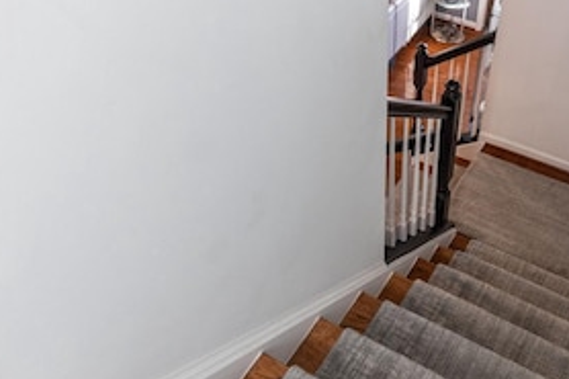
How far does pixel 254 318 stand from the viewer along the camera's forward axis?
159 cm

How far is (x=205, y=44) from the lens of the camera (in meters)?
0.99

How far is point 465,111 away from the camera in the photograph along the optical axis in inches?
168

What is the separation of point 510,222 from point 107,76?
3.17m

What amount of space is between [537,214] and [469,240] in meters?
0.60

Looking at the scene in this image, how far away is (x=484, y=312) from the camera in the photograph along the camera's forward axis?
221cm

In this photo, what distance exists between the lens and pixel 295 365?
1729 mm

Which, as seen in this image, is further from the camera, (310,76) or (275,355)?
(275,355)

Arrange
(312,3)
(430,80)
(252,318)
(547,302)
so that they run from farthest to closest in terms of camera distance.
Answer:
(430,80) > (547,302) > (252,318) > (312,3)

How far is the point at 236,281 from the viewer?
1.43 metres

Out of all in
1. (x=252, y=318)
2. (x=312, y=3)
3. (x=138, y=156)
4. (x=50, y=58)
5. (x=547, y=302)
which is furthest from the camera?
(x=547, y=302)

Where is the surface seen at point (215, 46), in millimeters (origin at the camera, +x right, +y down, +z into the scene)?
(-109, -244, 1012)

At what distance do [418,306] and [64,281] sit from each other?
1.56 m

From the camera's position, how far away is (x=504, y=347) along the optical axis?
2116 mm

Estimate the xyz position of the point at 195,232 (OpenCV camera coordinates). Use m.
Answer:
(-0.17, 0.08, 1.20)

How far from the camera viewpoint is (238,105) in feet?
3.71

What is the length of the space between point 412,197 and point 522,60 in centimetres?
159

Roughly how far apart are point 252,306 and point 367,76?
26.6 inches

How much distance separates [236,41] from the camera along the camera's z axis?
3.44 ft

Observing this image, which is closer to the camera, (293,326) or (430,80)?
(293,326)

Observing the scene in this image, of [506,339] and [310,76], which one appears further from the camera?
[506,339]

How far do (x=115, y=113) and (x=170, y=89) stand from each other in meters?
0.11

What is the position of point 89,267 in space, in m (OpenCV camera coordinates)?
(-0.30, 0.12, 0.99)
